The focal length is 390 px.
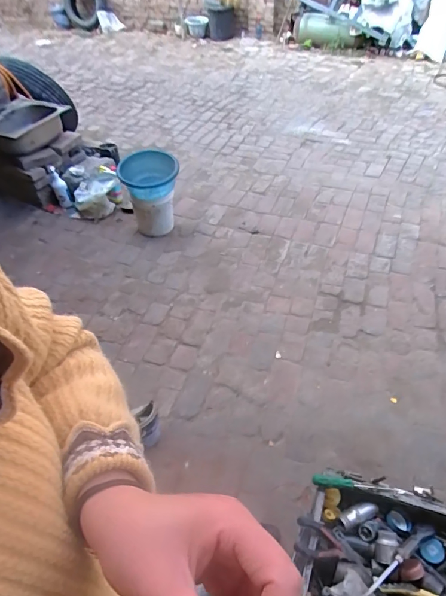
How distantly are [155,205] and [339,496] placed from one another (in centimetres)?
179.7

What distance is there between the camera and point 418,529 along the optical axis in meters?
0.60

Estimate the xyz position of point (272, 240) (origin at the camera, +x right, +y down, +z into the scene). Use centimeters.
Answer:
(29.3, -32.8, 232.3)

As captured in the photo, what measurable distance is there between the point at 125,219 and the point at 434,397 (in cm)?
185.9

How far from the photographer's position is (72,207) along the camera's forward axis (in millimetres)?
2423

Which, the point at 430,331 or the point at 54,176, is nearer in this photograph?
the point at 430,331

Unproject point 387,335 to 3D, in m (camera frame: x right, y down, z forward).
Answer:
(0.788, 0.183, 1.833)

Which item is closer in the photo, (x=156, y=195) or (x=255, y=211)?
(x=156, y=195)

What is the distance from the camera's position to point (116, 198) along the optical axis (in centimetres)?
241.0

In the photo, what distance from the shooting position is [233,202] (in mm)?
2587

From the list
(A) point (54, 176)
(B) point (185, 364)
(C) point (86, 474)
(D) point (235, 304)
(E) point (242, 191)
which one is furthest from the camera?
(E) point (242, 191)

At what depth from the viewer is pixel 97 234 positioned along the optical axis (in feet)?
7.70

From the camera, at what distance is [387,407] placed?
1558mm

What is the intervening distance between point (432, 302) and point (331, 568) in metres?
1.72

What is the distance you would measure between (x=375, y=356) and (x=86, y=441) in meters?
1.70

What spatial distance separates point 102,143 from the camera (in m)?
2.67

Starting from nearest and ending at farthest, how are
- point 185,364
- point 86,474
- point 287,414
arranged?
point 86,474, point 287,414, point 185,364

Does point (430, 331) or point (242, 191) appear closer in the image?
point (430, 331)

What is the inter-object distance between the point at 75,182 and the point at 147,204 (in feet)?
1.78

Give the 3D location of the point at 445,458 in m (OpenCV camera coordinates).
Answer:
(0.830, 0.596, 1.385)

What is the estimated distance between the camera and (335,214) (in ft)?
8.54

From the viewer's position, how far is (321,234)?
7.981 ft

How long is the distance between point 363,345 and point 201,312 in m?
0.79
